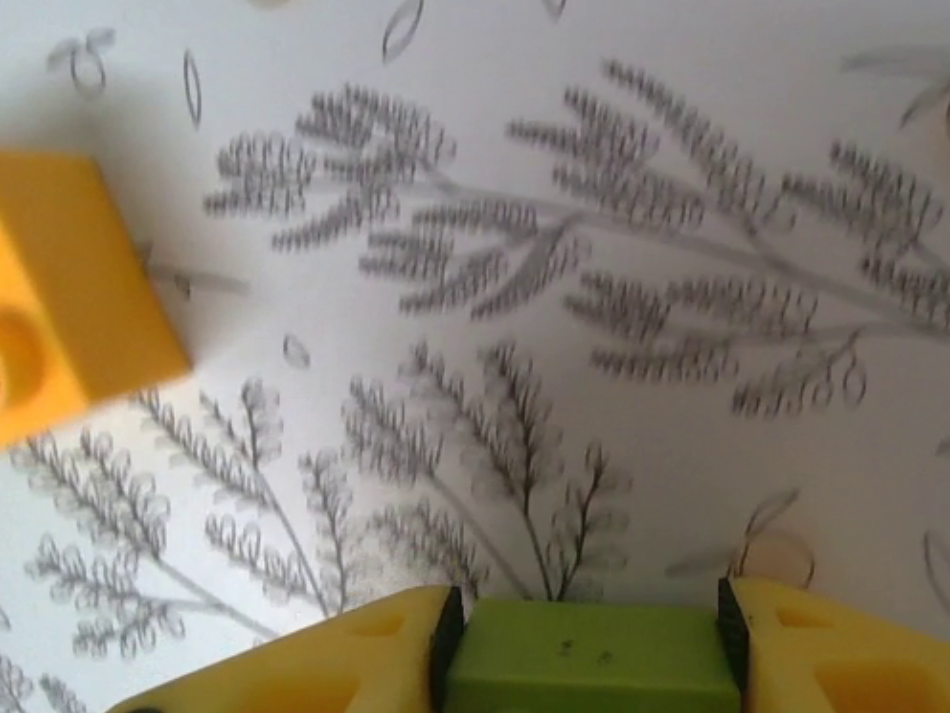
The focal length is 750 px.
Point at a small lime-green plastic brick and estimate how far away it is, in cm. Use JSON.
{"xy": [569, 698], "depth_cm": 7.7}
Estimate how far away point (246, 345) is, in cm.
10.0
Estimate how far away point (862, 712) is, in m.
0.072
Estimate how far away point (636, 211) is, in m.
0.092
